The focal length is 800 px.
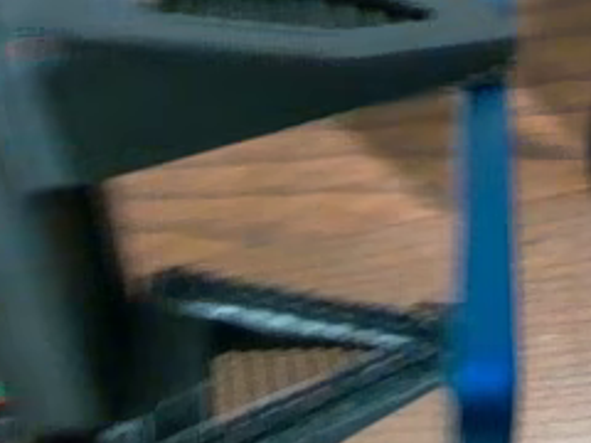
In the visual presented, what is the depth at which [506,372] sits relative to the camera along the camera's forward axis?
0.087 meters

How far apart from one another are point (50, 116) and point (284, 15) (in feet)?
0.172

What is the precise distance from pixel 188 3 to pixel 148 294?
0.281 ft

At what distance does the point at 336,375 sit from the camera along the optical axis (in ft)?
0.601

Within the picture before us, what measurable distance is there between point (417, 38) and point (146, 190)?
27.3cm

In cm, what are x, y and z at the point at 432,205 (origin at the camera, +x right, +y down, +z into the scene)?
(5.3, -0.6, 30.8)

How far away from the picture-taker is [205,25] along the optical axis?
0.349 feet

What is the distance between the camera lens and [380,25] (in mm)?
134

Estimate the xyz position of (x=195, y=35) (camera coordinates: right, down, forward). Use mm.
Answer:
(-11, -22, 103)

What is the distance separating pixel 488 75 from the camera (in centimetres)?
12.9

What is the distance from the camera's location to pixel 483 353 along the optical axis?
9.0 centimetres

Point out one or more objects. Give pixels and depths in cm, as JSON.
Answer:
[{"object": "phone", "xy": [478, 274], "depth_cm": 9.9}]

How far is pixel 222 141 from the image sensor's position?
0.360 ft

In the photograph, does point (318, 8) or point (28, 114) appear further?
point (318, 8)

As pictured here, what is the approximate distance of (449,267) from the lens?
0.987 ft

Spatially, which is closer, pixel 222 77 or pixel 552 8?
pixel 222 77

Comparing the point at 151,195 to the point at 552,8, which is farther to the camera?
the point at 151,195

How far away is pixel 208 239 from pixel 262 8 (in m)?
0.230
